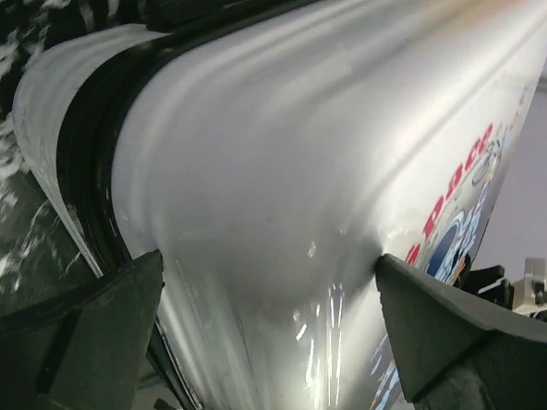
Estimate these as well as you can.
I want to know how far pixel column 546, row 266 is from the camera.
45.0cm
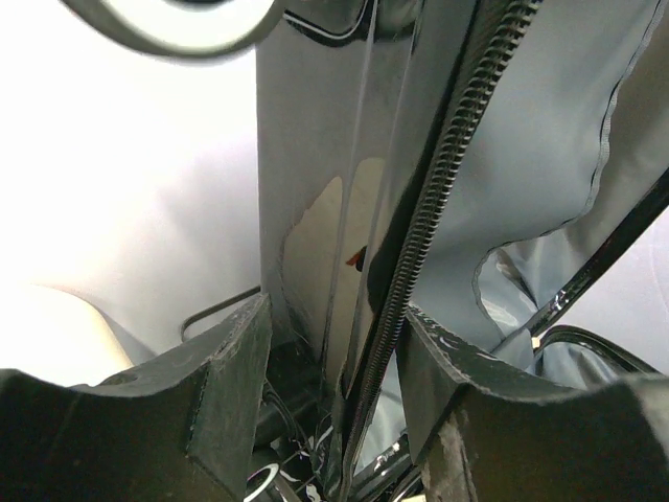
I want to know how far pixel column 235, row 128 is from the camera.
32.2cm
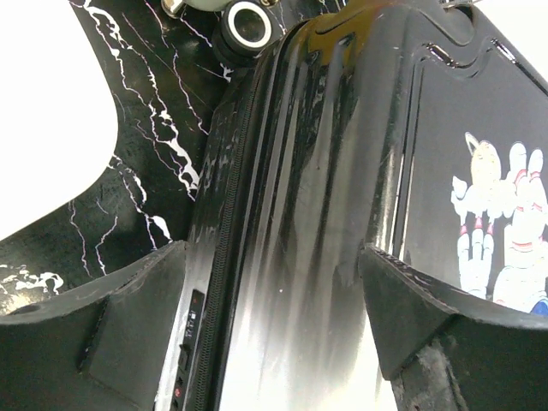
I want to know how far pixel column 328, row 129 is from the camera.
17.5cm
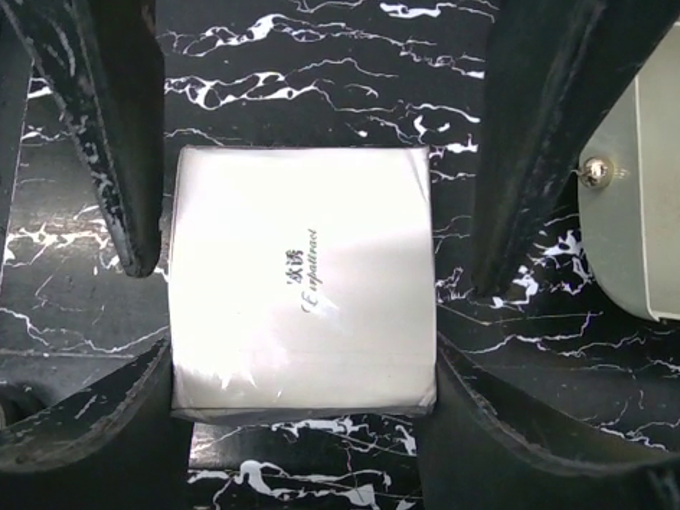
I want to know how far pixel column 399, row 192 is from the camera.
12.2cm
